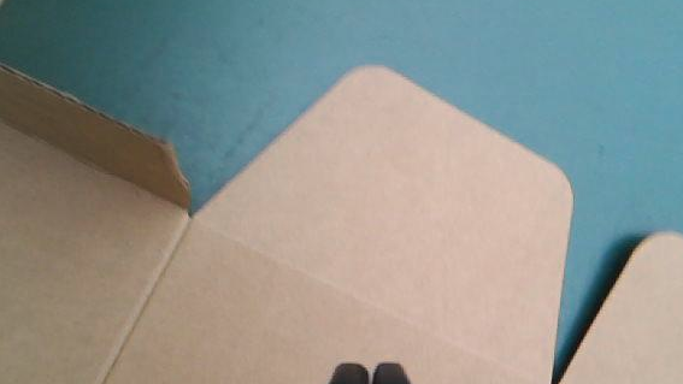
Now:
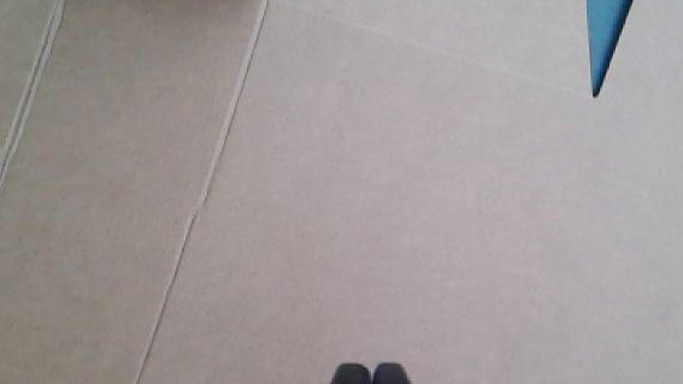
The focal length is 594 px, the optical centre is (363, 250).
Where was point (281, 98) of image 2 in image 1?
[184, 348]
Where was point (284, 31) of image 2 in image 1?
[204, 264]
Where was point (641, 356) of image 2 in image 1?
out of view
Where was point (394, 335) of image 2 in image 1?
out of view
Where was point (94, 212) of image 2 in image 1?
out of view
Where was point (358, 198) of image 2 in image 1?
out of view
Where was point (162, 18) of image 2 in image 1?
[38, 225]
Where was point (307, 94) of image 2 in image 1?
[219, 347]
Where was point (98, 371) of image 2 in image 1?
out of view
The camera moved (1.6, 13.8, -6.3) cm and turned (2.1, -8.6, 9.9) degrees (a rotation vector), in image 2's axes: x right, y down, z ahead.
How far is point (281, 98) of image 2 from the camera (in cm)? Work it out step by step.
In image 1: (184, 348)
Lens distortion: small
Without the rotation = (184, 348) rotated by (-2.1, 8.6, -9.9) degrees = (297, 388)
Disparity in y = 388 - 98 = 290 px
Pixels from centre = 388 - 250 = 138 px
Depth = (focal length · move down - pixels from centre · move ahead) / disparity = (594 · 13.8 - 138 · (-6.3)) / 290 = (8197.2 - (-869.4)) / 290 = 9066.6 / 290 = 31.3 cm
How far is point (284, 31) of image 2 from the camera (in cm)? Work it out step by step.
In image 1: (204, 264)
Lens distortion: small
Without the rotation = (204, 264) rotated by (-2.1, 8.6, -9.9) degrees = (302, 304)
Disparity in y = 304 - 31 = 273 px
Pixels from centre = 304 - 250 = 54 px
Depth = (focal length · move down - pixels from centre · move ahead) / disparity = (594 · 13.8 - 54 · (-6.3)) / 273 = (8197.2 - (-340.2)) / 273 = 8537.4 / 273 = 31.3 cm
